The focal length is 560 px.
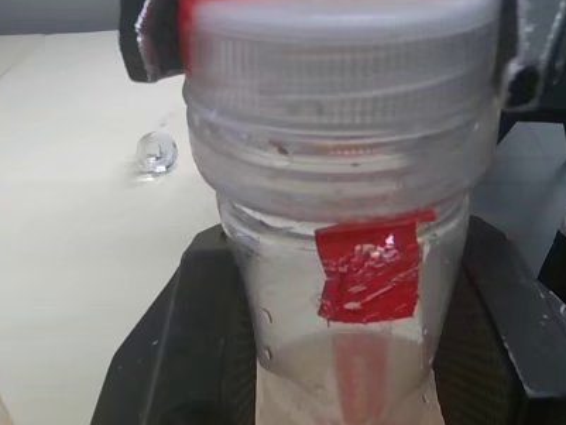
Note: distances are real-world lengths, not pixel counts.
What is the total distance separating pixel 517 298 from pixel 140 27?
0.052 metres

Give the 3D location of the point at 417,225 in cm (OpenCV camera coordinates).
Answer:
(1.4, 0.1, 6.0)

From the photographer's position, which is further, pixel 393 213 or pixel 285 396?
pixel 285 396

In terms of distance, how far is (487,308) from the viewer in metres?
0.063

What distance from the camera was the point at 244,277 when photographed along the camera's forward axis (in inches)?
2.81

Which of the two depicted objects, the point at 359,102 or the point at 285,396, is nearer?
the point at 359,102

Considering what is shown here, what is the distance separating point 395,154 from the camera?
0.055m

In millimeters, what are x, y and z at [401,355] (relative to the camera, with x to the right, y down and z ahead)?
(15, 18, 72)

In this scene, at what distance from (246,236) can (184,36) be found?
2.4 cm

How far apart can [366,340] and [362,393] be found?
1.1 cm

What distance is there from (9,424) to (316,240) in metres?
0.138

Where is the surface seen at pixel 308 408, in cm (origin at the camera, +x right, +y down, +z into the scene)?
(0.4, 2.8, 8.1)

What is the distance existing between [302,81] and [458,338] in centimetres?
3.9

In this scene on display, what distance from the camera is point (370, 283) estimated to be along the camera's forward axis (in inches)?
2.46

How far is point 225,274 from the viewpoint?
0.071 metres

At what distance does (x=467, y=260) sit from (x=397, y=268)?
0.041 feet

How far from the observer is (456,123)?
6.0cm

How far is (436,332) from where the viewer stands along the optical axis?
2.84 inches

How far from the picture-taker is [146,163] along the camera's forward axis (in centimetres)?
40.3

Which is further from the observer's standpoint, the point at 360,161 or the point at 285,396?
the point at 285,396

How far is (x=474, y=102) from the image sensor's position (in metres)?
0.059
